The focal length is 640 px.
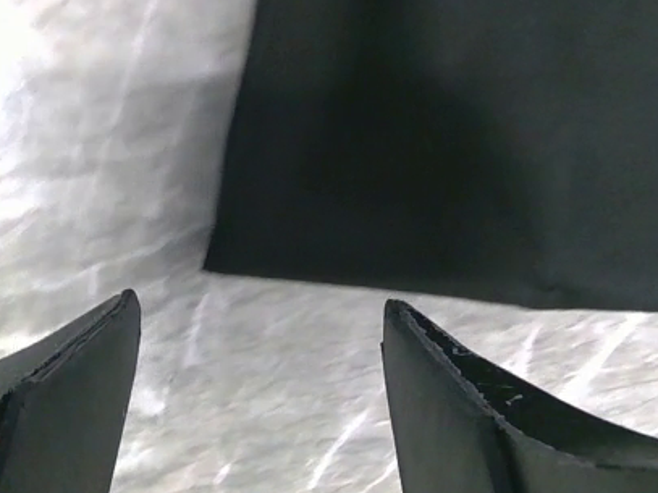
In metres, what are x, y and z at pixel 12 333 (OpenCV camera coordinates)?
(-0.086, 0.024, 0.165)

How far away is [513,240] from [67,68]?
0.438 ft

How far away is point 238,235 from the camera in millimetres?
169

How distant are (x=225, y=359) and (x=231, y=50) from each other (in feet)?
0.308

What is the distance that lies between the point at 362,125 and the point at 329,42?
2.3 cm

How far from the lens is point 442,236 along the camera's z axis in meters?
0.188

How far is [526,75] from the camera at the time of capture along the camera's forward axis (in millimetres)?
163

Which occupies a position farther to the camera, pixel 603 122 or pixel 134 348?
pixel 603 122

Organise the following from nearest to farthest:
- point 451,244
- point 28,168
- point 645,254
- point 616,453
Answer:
point 616,453 → point 28,168 → point 451,244 → point 645,254

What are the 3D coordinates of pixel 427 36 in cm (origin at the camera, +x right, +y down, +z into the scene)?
(2.3, -5.0, 15.0)

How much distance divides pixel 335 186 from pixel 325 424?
0.093 metres

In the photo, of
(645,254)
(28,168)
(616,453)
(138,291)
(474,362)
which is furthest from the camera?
(645,254)

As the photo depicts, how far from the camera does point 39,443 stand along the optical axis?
8.9 cm

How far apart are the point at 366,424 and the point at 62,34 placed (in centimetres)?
16.1

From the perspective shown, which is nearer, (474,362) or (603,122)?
(474,362)

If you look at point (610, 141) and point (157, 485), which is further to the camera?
point (157, 485)

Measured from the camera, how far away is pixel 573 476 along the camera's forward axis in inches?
2.11

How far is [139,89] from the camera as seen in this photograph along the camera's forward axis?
141mm

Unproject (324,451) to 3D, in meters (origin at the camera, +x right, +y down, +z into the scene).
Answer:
(-0.002, 0.074, 0.229)

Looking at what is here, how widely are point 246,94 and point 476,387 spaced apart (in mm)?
89

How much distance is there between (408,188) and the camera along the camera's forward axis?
17.5 cm

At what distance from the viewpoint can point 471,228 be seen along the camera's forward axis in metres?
0.189

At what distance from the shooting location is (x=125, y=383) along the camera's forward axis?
13.5 cm
